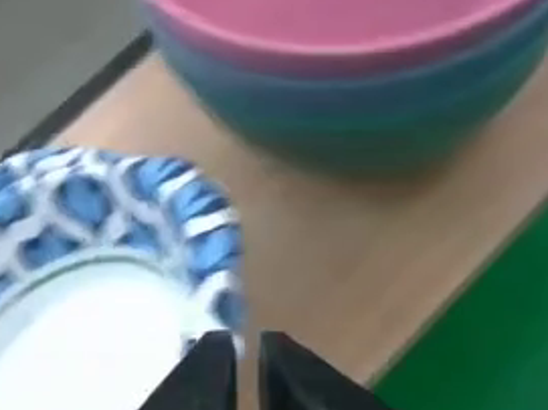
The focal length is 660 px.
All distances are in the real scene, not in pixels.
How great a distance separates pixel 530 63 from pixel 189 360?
6.71 inches

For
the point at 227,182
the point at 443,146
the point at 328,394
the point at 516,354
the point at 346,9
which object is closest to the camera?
the point at 328,394

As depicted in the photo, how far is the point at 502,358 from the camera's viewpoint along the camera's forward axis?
0.377 metres

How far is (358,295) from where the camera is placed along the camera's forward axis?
253mm

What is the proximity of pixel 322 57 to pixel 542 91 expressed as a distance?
0.138 metres

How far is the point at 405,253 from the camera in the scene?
259mm

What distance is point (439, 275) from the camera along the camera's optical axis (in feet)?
0.824

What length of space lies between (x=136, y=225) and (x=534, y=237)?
26.8 centimetres

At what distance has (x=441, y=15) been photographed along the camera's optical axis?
0.256 meters

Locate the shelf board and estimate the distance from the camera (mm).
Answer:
[464, 219], 262 mm

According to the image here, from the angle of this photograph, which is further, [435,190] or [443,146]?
[435,190]

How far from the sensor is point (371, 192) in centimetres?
27.5

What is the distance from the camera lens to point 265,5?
258 mm

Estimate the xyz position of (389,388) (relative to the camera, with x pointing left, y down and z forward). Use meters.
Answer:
(-0.064, 0.105, 0.379)

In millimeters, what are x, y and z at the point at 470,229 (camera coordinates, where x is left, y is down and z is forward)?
(-73, 10, 259)

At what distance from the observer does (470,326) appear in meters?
0.390

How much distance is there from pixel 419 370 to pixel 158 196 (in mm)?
227

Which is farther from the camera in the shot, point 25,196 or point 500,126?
point 500,126
